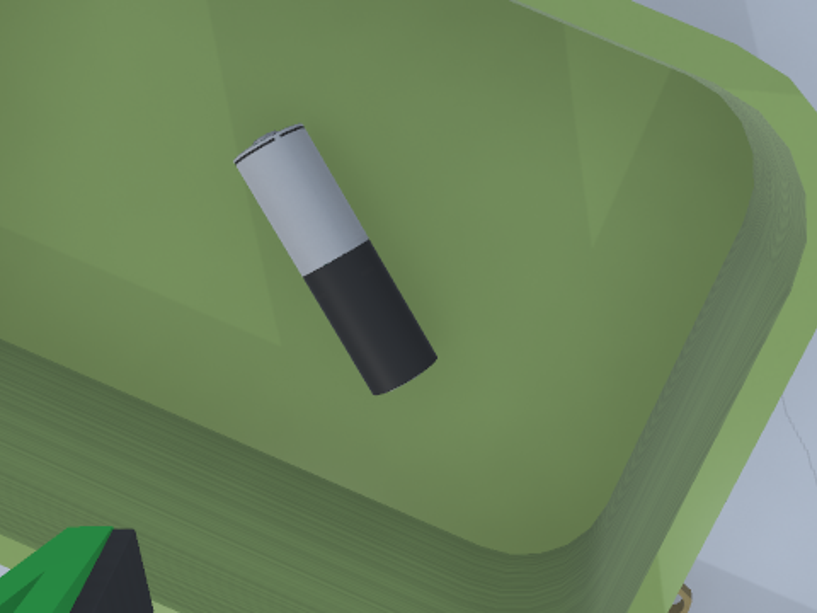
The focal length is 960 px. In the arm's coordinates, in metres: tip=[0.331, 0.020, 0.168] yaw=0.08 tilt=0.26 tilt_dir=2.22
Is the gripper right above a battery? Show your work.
Battery: pixel (336, 257)
Where the gripper would land: (613, 277)
Offset right in the picture ≈ -0.064 m
Offset up in the picture ≈ 0.007 m
Picture right, in the arm's axes = (cos(yaw), sin(yaw)) = (cos(0.08), sin(0.08)) = (0.997, 0.080)
Picture up, in the arm's axes = (-sin(yaw), cos(yaw)) = (-0.080, 0.997)
Move = offset right × picture right + offset up × picture up = -0.064 × (0.997, 0.080) + 0.007 × (-0.080, 0.997) = (-0.064, 0.002) m
Goal = tip + move = (0.331, 0.020) + (-0.064, 0.002) = (0.267, 0.022) m
Length of the move = √((-0.064)² + 0.002²) = 0.064 m
Lined up (within 0.02 m)? 0.064 ≥ 0.02, so no
